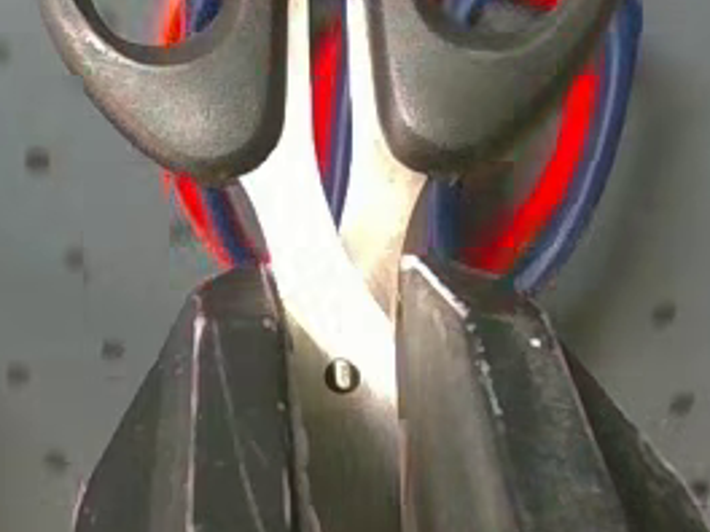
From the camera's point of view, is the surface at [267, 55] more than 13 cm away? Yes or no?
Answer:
No
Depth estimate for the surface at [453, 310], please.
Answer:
8.8 cm
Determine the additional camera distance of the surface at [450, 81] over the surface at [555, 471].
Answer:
2.4 cm
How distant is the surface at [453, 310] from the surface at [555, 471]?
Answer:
2.0 cm
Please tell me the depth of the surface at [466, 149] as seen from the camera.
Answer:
9.7 cm
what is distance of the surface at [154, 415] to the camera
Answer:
7.8 cm
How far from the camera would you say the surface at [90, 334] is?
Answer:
26.3 cm
